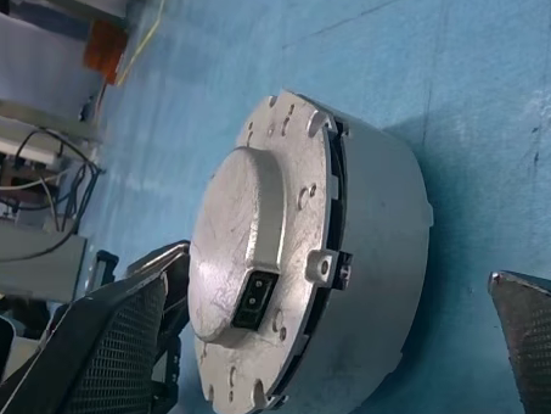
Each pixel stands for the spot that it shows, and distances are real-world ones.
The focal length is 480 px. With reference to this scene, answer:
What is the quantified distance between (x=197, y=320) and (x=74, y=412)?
6.8cm

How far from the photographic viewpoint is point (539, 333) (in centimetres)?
8.0

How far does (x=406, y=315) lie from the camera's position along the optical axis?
0.105 metres

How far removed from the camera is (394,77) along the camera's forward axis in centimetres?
16.1

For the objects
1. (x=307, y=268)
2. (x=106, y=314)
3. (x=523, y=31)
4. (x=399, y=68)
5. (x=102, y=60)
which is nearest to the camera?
(x=106, y=314)

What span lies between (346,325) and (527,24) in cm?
8.5

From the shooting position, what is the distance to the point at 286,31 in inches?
9.85

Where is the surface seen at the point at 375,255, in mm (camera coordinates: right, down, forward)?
(21, 10, 101)

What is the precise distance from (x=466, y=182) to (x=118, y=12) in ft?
3.169

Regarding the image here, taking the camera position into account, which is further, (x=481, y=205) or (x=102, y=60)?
(x=102, y=60)

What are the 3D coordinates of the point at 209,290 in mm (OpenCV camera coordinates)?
(-17, 22, 124)

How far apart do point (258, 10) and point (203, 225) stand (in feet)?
0.639

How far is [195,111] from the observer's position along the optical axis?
36.9cm

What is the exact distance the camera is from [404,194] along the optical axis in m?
0.108

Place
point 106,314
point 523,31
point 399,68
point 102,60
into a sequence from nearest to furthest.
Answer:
point 106,314 → point 523,31 → point 399,68 → point 102,60

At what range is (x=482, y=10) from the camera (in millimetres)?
133

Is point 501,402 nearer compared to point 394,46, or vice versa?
point 501,402

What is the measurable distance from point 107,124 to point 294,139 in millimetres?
792

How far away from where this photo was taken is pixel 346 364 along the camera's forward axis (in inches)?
4.05

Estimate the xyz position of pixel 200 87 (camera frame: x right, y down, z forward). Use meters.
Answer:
(-0.057, -0.090, 0.370)

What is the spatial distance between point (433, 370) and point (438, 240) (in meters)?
0.033

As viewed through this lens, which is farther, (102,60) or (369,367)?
(102,60)

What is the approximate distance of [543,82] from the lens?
0.110m
